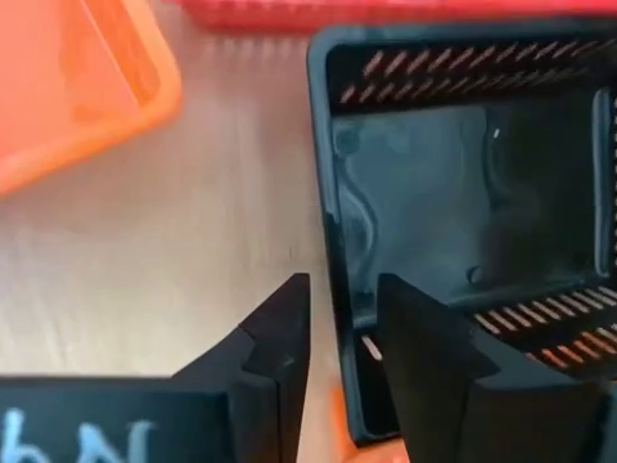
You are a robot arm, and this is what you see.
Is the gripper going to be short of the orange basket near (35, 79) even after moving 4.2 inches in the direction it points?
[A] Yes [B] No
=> B
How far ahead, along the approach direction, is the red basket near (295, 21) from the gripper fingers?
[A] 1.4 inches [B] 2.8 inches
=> B
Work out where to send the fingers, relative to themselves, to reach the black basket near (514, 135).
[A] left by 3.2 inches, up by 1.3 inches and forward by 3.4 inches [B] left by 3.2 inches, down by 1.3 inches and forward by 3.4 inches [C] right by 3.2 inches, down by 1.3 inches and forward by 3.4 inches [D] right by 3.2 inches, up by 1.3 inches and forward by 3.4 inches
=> D
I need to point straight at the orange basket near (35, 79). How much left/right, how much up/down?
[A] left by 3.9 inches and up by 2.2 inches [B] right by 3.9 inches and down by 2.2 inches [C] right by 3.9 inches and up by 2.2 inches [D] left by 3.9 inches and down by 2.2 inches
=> A
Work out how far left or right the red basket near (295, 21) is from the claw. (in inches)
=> Left by 0.5 inches
